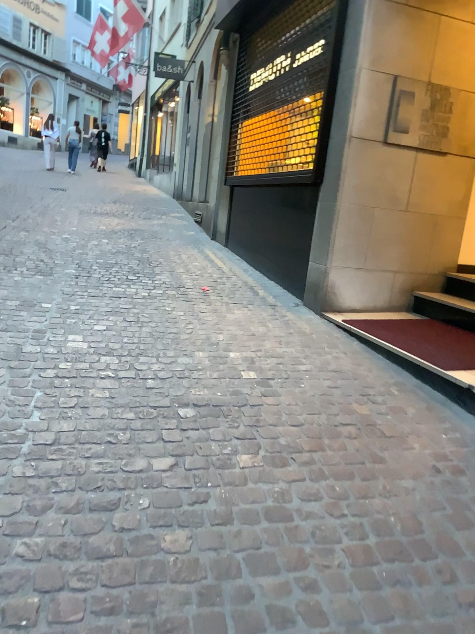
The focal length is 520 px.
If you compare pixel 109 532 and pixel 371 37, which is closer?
pixel 109 532

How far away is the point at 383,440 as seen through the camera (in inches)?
92.9

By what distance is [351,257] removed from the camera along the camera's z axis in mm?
4332

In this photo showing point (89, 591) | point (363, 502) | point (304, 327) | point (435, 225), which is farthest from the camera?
point (435, 225)

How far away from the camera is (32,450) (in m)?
2.00

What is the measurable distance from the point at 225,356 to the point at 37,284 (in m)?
1.89

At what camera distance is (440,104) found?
13.8 ft

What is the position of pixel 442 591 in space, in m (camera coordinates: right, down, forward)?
(0.61, 0.83, 1.54)

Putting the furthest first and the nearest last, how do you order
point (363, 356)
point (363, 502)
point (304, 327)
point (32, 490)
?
point (304, 327) > point (363, 356) > point (363, 502) > point (32, 490)

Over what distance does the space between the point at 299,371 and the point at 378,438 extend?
775 millimetres

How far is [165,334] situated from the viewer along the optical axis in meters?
3.42

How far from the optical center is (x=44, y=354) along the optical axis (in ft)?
9.41

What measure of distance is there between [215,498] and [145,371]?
3.62 ft

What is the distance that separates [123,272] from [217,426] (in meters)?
2.87

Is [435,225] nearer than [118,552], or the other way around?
[118,552]

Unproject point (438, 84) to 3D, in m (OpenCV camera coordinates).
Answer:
(1.60, -1.79, 4.16)

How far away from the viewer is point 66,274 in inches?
180

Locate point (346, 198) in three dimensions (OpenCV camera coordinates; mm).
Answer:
(886, -902, 4227)

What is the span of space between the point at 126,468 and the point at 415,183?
136 inches

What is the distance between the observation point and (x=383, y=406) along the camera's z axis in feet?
8.89

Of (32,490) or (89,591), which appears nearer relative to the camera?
(89,591)

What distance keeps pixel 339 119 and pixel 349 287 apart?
4.48 feet

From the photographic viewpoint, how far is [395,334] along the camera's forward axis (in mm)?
3674
